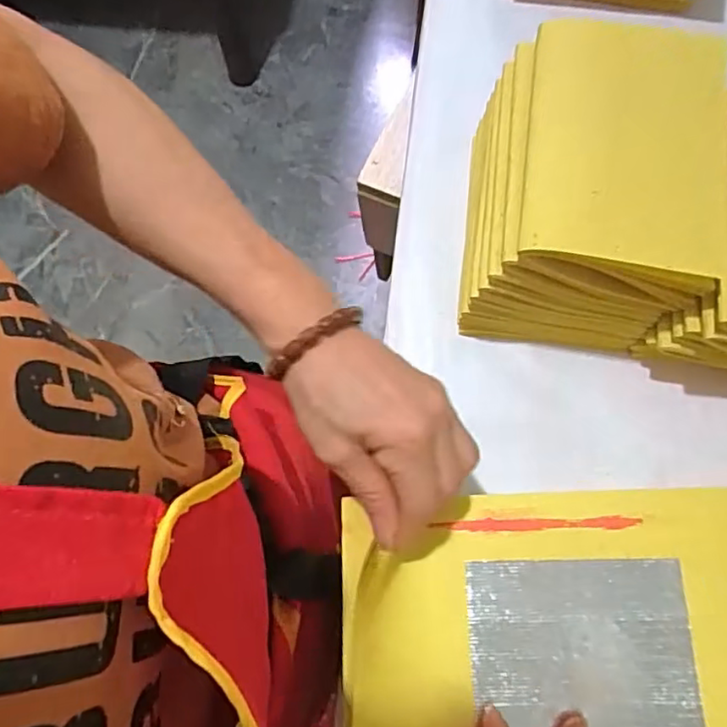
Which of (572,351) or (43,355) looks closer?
(43,355)

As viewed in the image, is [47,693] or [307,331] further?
[307,331]

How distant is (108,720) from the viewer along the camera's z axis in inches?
5.92

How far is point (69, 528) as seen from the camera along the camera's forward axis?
0.471ft

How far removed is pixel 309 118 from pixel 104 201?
147.5 cm

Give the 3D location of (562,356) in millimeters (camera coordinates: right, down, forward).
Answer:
(136, -5, 428)

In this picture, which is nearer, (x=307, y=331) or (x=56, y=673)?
(x=56, y=673)

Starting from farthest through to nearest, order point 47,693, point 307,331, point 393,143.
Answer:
point 393,143
point 307,331
point 47,693

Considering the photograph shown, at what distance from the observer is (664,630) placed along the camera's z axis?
0.32 meters

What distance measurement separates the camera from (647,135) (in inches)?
14.46

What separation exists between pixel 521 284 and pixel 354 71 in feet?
4.90

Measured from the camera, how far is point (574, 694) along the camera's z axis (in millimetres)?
312

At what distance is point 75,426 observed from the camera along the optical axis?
15.5 centimetres

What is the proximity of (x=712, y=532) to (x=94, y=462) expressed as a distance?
12.16 inches

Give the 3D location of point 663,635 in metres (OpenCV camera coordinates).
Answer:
(0.151, 0.137, 0.317)

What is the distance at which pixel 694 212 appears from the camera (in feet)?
1.14

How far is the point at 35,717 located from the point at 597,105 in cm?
39.6

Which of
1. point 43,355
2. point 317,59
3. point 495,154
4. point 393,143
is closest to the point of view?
point 43,355

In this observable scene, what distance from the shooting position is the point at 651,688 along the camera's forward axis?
31.2 cm

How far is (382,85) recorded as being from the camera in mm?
1628

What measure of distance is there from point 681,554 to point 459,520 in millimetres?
115

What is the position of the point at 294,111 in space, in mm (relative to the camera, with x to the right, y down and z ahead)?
(-182, -663, 1640)

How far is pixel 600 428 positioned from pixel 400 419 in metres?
0.19
